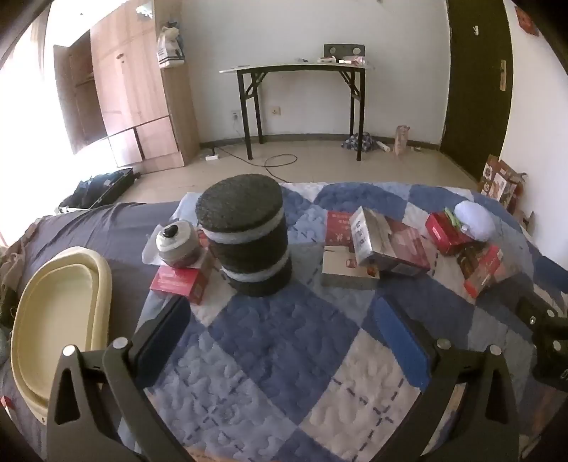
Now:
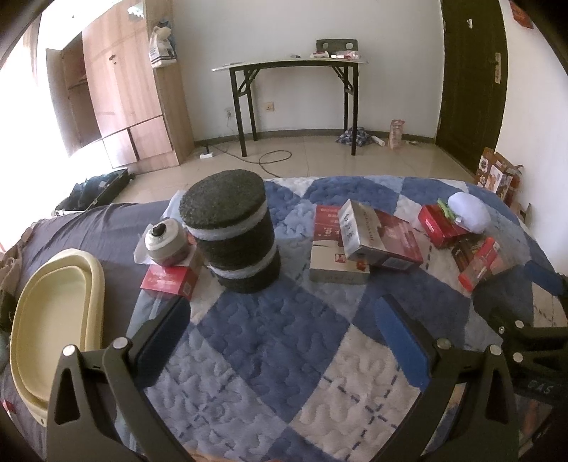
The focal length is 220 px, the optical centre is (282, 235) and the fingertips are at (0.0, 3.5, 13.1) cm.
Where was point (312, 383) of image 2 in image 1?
[321, 386]
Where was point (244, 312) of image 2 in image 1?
[255, 315]
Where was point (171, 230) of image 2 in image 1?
[184, 231]
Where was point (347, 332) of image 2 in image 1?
[356, 336]
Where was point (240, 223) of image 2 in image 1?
[258, 227]
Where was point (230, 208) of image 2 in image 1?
[248, 212]
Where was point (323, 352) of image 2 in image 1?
[333, 356]
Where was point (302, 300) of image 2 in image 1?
[313, 304]
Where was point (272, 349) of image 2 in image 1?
[283, 352]
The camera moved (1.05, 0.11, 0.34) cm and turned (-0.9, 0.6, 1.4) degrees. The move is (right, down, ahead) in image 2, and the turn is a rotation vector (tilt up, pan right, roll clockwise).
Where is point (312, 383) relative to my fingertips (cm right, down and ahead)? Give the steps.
Match in image 1: (321, 386)
Lens distortion: too large to triangulate
Depth by eye ≈ 15.8 cm
Right of the camera ≈ 2.6 cm
Down from the camera ≈ 12.8 cm
From the fingertips = (right, down, depth) - fingertips = (2.6, 12.8, 15.8) - (0.0, 3.5, 13.1) = (2.6, 9.3, 2.7) cm
Would closing now pinch that exact spot? no
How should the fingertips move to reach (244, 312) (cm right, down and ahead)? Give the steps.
Match in image 1: (255, 315)
Lens distortion: small
Without the rotation = (255, 315) rotated by (0.9, -0.6, -1.4) degrees = (255, 312)
Disparity in x = 255 - 244 = 11 px
Pixels from centre = 255 - 282 = -27 px
Depth = (focal length * move right - pixels from centre * move ahead) / disparity = (220 * 1.05 - (-27) * 0.34) / 11 = (231 - (-9.18)) / 11 = 240.18 / 11 = 21.8 cm
Right of the camera ≈ -3.9 cm
Down from the camera ≈ 8.0 cm
From the fingertips = (right, down, depth) - fingertips = (-3.9, 8.0, 21.8) - (0.0, 3.5, 13.1) = (-3.9, 4.5, 8.7) cm
Would closing now pinch that exact spot? no
